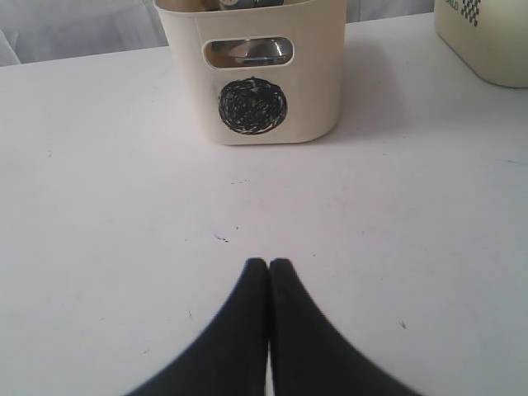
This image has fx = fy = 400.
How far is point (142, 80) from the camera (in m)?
0.594
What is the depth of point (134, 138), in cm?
47.4
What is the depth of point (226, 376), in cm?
6.3
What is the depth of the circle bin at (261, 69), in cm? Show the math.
Real span ≈ 15.5 cm
Edges: (180, 72), (341, 72)
Apparent span = 341 - 180 = 161 px
Depth = focal length * real span / apparent span = 400 * 15.5 / 161 = 38.5 cm
